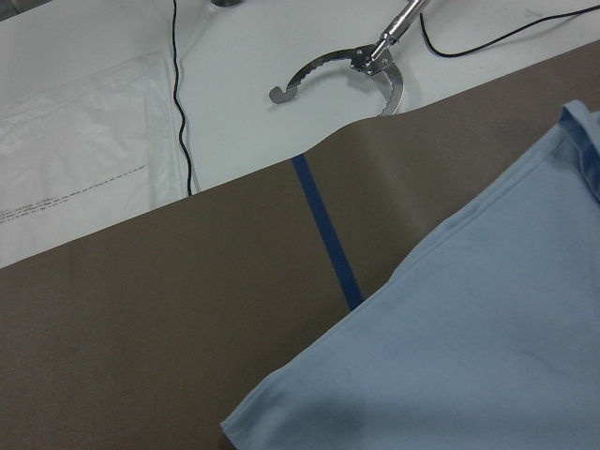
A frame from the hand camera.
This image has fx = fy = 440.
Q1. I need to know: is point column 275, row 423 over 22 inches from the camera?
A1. No

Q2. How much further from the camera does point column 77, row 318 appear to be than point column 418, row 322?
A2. Looks like 2.5 inches.

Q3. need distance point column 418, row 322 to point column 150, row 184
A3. It comes to 14.7 inches.

